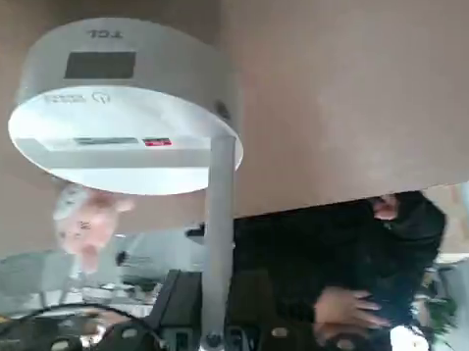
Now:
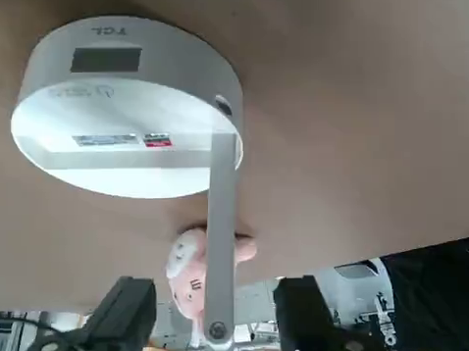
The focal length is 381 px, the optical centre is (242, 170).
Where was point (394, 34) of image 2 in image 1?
[267, 71]
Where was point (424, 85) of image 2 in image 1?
[279, 103]
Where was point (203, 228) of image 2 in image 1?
hidden
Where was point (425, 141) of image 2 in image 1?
[274, 137]
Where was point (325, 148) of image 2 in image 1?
hidden
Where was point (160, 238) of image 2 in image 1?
[48, 185]
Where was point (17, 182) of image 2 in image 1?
out of view
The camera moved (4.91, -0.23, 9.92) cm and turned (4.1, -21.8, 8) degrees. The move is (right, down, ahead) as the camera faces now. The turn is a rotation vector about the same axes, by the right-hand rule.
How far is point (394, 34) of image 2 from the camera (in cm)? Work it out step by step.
In image 1: (267, 71)
Lens distortion: small
With the camera's turn undone = (267, 71) rotated by (-4.1, 21.8, -8) degrees = (408, 78)
Shift in y = 78 − 34 = 44 px
Pixels from centre = 78 − 170 = -92 px
Depth = (focal length × move down − pixels from centre × move ahead) ÷ shift = (381 × (-0.23) − (-92) × 9.92) ÷ 44 = (-87.63 − (-912.64)) ÷ 44 = 825.01 ÷ 44 = 18.8 cm
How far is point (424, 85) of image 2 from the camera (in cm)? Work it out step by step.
In image 1: (279, 103)
Lens distortion: small
With the camera's turn undone = (279, 103) rotated by (-4.1, 21.8, -8) degrees = (428, 109)
Shift in y = 109 − 85 = 24 px
Pixels from centre = 109 − 170 = -61 px
Depth = (focal length × move down − pixels from centre × move ahead) ÷ shift = (381 × (-0.23) − (-61) × 9.92) ÷ 24 = (-87.63 − (-605.12)) ÷ 24 = 517.49 ÷ 24 = 21.6 cm
